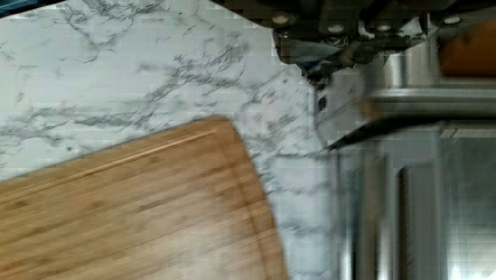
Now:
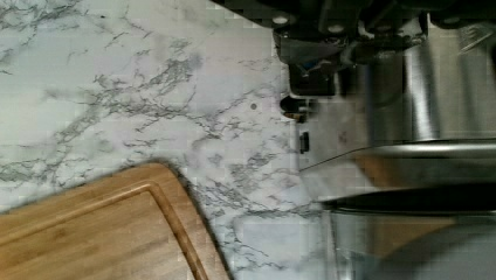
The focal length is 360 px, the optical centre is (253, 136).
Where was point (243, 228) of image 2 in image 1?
[274, 165]
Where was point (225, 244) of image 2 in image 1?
[260, 175]
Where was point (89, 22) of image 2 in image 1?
[170, 17]
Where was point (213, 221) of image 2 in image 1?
[253, 159]
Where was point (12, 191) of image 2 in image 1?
[117, 133]
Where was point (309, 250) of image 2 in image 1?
[318, 181]
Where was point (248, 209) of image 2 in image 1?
[277, 153]
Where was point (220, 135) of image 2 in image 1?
[261, 101]
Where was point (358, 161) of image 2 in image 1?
[359, 104]
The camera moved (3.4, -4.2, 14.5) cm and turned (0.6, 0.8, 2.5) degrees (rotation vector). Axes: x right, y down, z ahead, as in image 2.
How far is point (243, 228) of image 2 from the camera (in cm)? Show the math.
In image 1: (274, 165)
Lens distortion: small
Without the rotation = (274, 165) rotated by (-0.6, -0.8, -2.5) degrees = (270, 168)
Disparity in y = 168 - 228 = -60 px
Pixels from centre = 168 - 136 = 32 px
Depth = (focal length * move down - pixels from centre * move ahead) / disparity = (360 * (-4.2) - 32 * 14.5) / (-60) = (-1512 - 464) / (-60) = -1976 / (-60) = 32.9 cm
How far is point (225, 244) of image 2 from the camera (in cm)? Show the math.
In image 1: (260, 175)
Lens distortion: small
Without the rotation = (260, 175) rotated by (-0.6, -0.8, -2.5) degrees = (257, 179)
Disparity in y = 179 - 244 = -65 px
Pixels from centre = 179 - 136 = 43 px
Depth = (focal length * move down - pixels from centre * move ahead) / disparity = (360 * (-4.2) - 43 * 14.5) / (-65) = (-1512 - 623.5) / (-65) = -2135.5 / (-65) = 32.9 cm
